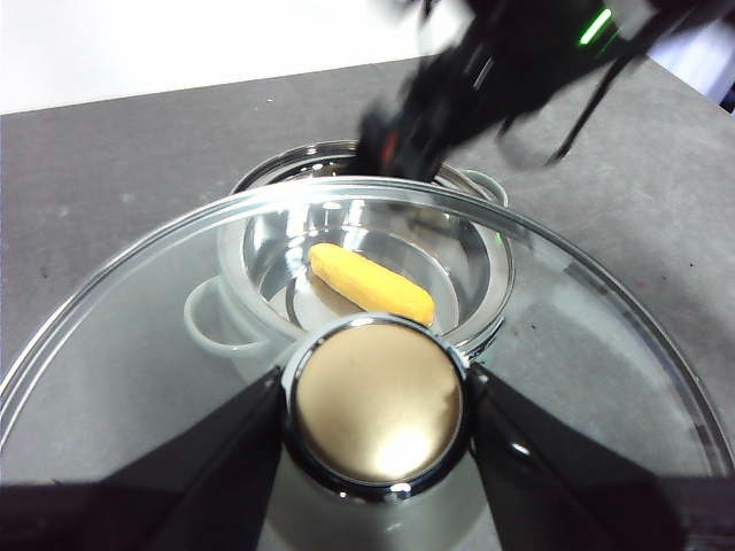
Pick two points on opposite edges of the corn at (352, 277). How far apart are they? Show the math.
Real span ≈ 11.9 cm
Opposite edges: (308, 255), (433, 318)
Apparent span = √((433 - 308)² + (318 - 255)²) = 140 px
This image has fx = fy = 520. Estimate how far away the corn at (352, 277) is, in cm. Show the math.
Depth = focal length · real span / apparent span = 520 · 11.9 / 140 = 44.2 cm
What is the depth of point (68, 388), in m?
0.444
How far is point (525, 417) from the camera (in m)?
0.100
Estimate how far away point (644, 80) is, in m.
0.938
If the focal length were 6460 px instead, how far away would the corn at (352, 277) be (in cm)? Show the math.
Depth = focal length · real span / apparent span = 6460 · 11.9 / 140 = 549.1 cm
